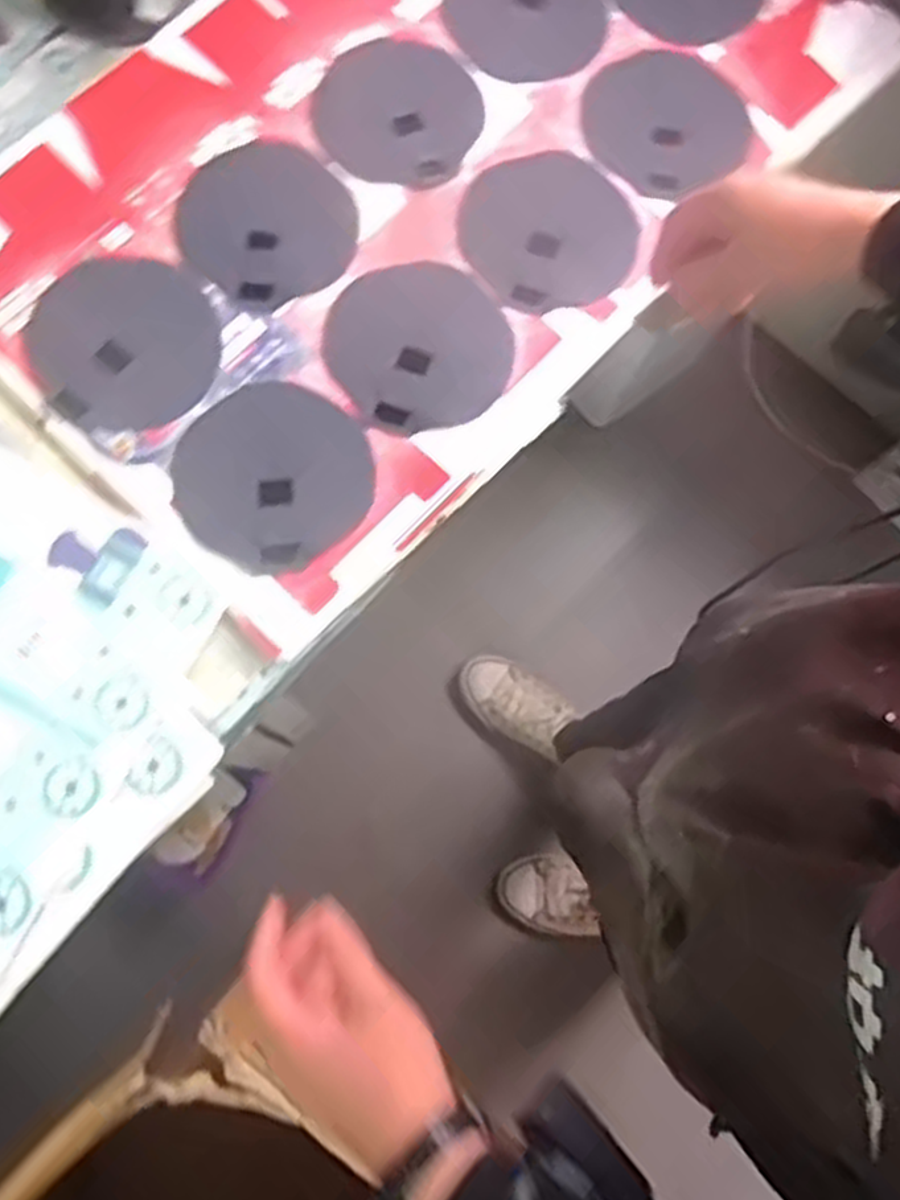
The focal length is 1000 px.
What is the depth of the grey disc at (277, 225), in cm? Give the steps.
Opposite edges: (173, 225), (359, 225)
Physical span ≈ 15.3 cm
Span in pixels = 359 − 173 = 186 px
Depth = focal length × physical span / span in pixels = 1000 × 15.3 / 186 = 82.3 cm
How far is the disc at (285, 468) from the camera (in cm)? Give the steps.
Opposite edges: (170, 480), (376, 480)
Physical span ≈ 15.6 cm
Span in pixels = 376 − 170 = 206 px
Depth = focal length × physical span / span in pixels = 1000 × 15.6 / 206 = 75.7 cm
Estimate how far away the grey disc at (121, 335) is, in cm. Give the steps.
Opposite edges: (21, 342), (220, 342)
Physical span ≈ 15.7 cm
Span in pixels = 220 − 21 = 199 px
Depth = focal length × physical span / span in pixels = 1000 × 15.7 / 199 = 78.9 cm
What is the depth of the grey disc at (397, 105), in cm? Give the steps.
Opposite edges: (310, 114), (485, 114)
Physical span ≈ 15.3 cm
Span in pixels = 485 − 310 = 175 px
Depth = focal length × physical span / span in pixels = 1000 × 15.3 / 175 = 87.4 cm
